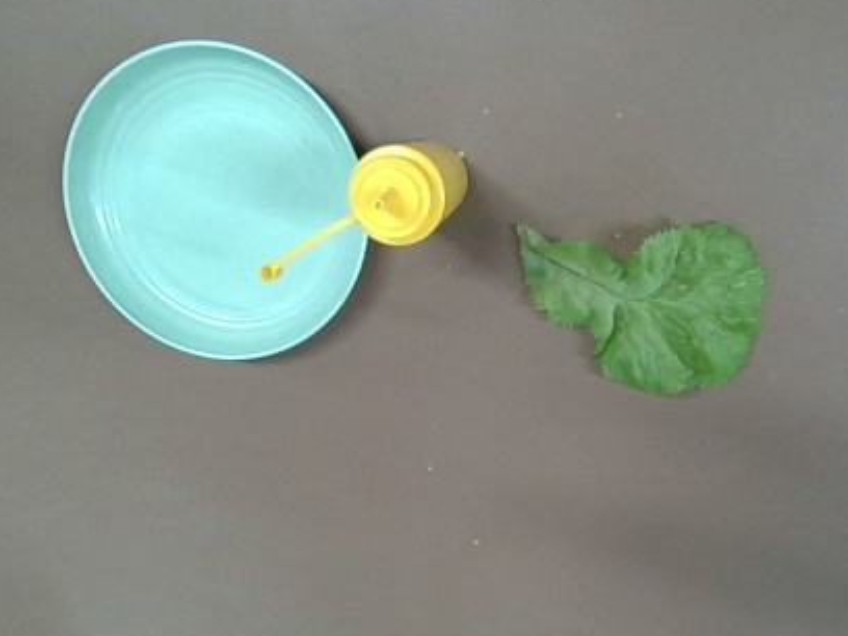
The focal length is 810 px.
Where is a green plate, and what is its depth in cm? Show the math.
Position in the image: (204, 196)
Edges: (193, 40), (231, 360)
Size in the image = sqrt((231 - 193)**2 + (360 - 40)**2) = 322 px
True size ~ 19.9 cm
Depth = focal length * true size / size in the image = 810 * 19.9 / 322 = 50.1 cm
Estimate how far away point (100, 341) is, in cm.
57.0
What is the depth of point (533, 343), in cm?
54.9
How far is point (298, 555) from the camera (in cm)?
61.7
